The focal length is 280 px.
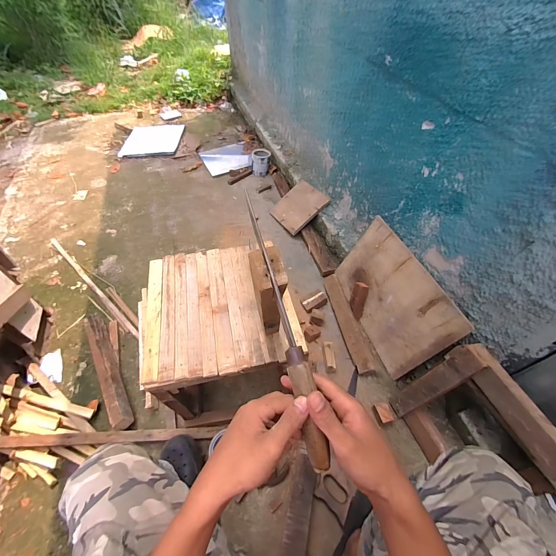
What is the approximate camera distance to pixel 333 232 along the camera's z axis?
1.361 metres

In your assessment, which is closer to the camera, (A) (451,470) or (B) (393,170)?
(A) (451,470)

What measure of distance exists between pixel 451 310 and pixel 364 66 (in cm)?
83.9

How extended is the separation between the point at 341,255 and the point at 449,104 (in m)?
0.694

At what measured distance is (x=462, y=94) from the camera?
2.210 feet

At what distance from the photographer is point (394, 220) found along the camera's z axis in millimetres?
1040

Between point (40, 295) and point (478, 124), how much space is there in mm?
1692

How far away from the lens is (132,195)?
1.743 meters

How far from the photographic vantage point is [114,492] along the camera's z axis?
0.392 metres

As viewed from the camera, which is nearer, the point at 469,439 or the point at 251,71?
the point at 469,439

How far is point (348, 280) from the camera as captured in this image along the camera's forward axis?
4.080 ft

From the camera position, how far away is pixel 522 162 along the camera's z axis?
60.3 cm

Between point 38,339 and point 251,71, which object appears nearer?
point 38,339

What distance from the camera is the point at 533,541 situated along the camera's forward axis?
397 millimetres

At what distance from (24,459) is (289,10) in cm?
200.9

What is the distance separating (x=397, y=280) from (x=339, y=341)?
0.319 meters

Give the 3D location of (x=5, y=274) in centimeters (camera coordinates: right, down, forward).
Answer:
(-92.3, -1.2, 91.9)

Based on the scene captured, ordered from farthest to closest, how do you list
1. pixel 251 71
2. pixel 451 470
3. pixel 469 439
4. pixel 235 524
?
pixel 251 71 > pixel 469 439 > pixel 235 524 > pixel 451 470

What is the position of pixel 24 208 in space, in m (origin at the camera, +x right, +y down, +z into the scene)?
(-1.551, -0.423, 1.665)

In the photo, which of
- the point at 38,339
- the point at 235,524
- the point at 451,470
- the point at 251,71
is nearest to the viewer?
the point at 451,470

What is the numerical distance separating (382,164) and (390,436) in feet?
3.021

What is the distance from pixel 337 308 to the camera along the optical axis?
116.8cm

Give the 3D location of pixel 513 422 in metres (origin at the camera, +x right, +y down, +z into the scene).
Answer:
(0.548, 0.336, 0.682)
